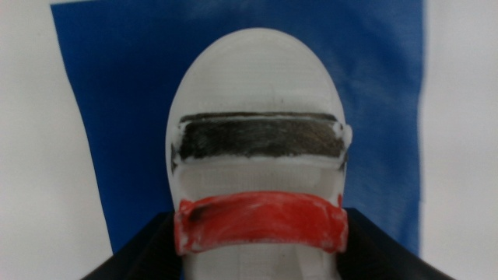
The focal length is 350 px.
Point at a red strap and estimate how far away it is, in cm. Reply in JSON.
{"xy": [253, 217], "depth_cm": 8.1}
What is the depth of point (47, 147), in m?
0.141
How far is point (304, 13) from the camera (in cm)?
12.9
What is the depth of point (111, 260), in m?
0.084
